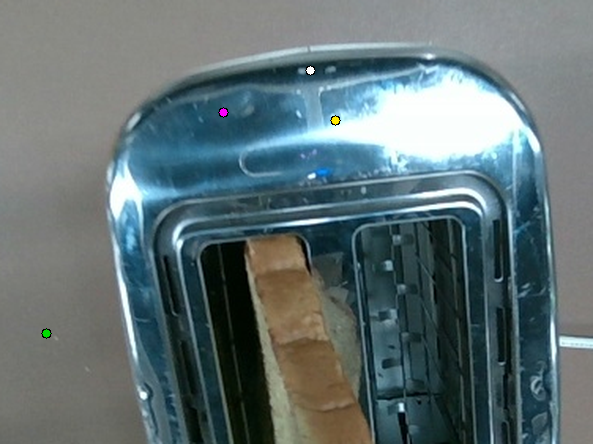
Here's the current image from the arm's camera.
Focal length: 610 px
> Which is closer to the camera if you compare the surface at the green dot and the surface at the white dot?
the surface at the white dot
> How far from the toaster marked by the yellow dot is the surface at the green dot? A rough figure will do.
295 mm
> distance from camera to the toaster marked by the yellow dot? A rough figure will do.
195 mm
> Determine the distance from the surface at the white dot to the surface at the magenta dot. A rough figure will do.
30 mm
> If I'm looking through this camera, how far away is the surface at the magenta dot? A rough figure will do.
197 mm
